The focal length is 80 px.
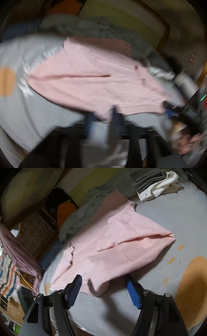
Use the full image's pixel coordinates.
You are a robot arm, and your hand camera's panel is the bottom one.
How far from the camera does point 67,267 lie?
10.46 inches

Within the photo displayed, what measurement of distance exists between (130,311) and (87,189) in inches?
49.67

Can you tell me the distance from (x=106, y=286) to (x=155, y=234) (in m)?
0.113

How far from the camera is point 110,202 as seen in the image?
46.3cm

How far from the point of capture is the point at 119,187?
43.2cm

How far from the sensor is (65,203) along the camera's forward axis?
90.3cm

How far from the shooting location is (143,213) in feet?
0.584

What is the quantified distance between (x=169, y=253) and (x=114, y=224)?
18.4cm

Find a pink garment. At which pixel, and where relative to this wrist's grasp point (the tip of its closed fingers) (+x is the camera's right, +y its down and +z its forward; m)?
(116, 245), offset (0.025, -0.056, 0.028)

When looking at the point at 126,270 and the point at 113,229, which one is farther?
the point at 113,229

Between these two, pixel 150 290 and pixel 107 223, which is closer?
pixel 150 290

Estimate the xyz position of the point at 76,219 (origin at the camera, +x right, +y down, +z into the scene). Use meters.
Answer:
(-0.291, -0.384, 0.759)

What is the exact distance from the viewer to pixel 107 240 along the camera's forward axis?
0.639 ft

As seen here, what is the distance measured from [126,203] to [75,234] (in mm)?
486

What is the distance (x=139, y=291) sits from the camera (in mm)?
74

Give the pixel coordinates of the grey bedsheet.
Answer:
(168, 213)

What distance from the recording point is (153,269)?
3.47 inches

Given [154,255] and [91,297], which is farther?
[91,297]

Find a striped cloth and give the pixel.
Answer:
(19, 256)

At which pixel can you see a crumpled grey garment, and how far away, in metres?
(82,215), 0.714 metres

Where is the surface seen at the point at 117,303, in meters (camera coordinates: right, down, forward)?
(0.019, 0.068, 0.094)
